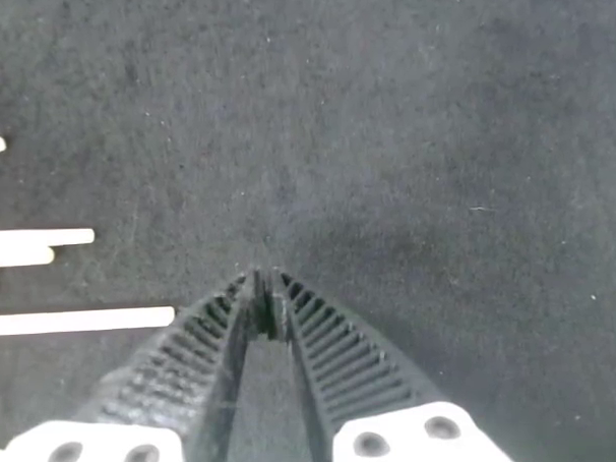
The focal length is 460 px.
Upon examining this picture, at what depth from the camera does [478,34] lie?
0.534 feet

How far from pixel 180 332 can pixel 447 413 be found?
5.6cm

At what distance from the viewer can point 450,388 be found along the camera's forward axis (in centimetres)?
15.2

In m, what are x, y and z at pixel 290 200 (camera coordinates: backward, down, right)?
(-0.156, -0.010, -0.006)

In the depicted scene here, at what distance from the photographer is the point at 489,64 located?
0.16 metres

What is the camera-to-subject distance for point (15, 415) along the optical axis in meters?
0.15

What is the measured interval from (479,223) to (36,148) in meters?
0.15

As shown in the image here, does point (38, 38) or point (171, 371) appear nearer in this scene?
point (171, 371)

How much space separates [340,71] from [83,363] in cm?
12.9

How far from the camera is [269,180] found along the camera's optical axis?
0.16m

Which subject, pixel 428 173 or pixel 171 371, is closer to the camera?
pixel 171 371

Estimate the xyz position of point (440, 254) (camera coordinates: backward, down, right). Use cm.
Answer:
(-15.6, 0.8, 4.4)

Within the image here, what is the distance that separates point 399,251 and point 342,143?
4.2 centimetres

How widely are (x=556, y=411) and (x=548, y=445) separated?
11 mm

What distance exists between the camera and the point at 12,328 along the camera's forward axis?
14.7 cm

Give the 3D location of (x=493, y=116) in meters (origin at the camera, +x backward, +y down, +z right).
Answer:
(-0.160, -0.040, 0.064)

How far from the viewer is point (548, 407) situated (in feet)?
0.50

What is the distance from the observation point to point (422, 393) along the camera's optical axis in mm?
87

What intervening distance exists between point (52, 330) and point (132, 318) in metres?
0.03

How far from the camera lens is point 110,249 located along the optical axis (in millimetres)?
152

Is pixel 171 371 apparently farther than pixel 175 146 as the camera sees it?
No
